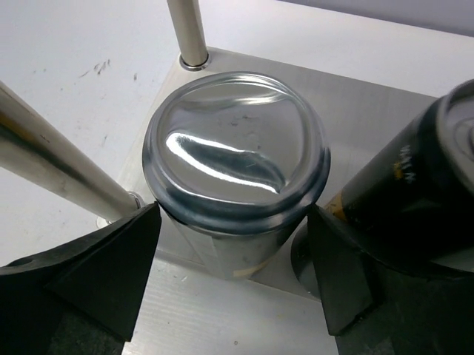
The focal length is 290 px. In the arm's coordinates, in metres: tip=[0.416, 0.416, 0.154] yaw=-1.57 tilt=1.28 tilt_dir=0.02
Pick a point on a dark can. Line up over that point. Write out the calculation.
Dark can: pixel (415, 186)
Where the gripper would land: (244, 252)
Offset right in the image ≈ 0.060 m
Offset up in the image ≈ -0.011 m (measured in the arm's xy plane; from this camera angle, the point appears above the landing spot)
Image right, in the arm's axes = (cos(yaw), sin(yaw)) = (cos(-1.57), sin(-1.57)) = (0.001, -1.000)
Image up, in the arm's axes = (-sin(yaw), cos(yaw)) = (1.000, 0.001)
Move = offset right × image right + offset up × image up = 0.060 × (0.001, -1.000) + (-0.011) × (1.000, 0.001) = (-0.011, -0.060) m
Goal = tip + move = (0.416, 0.416) + (-0.011, -0.060) = (0.405, 0.356) m
Distance to move = √((-0.011)² + (-0.060)²) = 0.061 m
Lined up to begin with (within 0.02 m)? 0.061 ≥ 0.02, so no
